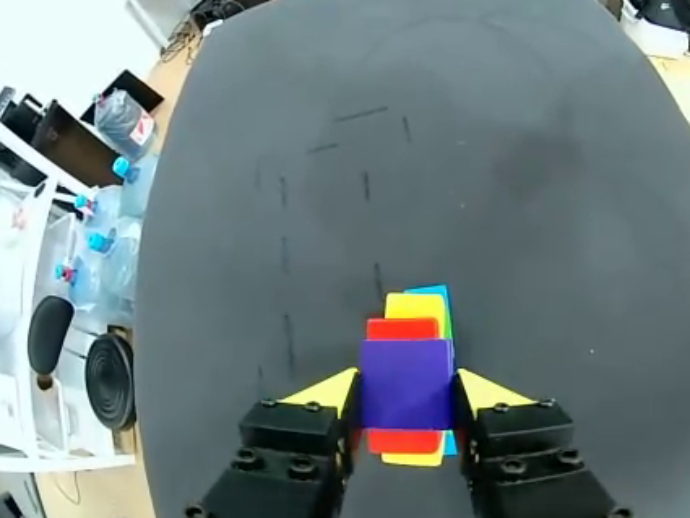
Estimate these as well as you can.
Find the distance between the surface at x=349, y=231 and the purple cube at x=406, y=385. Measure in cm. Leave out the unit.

20.3

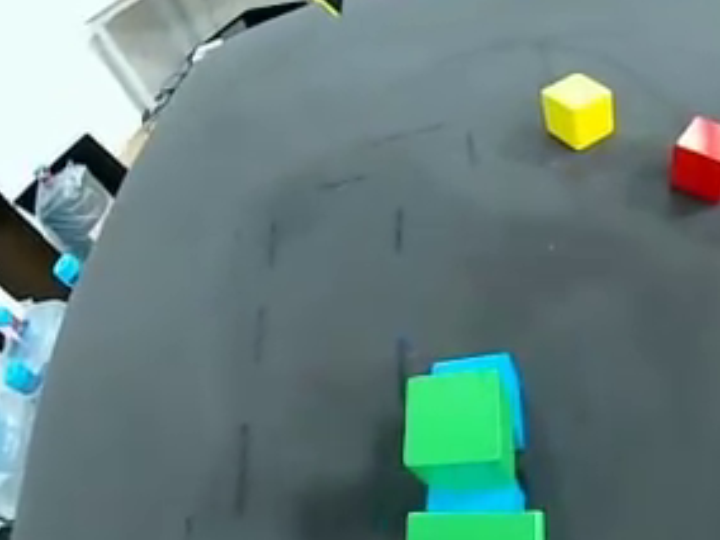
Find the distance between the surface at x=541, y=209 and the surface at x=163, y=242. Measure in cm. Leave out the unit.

28.0

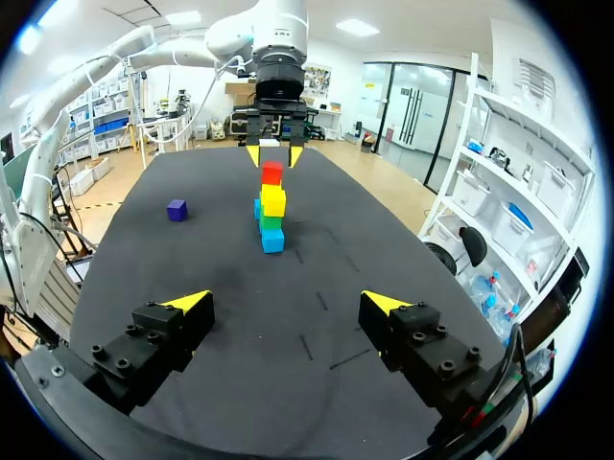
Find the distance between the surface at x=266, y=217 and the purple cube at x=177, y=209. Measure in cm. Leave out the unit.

18.2

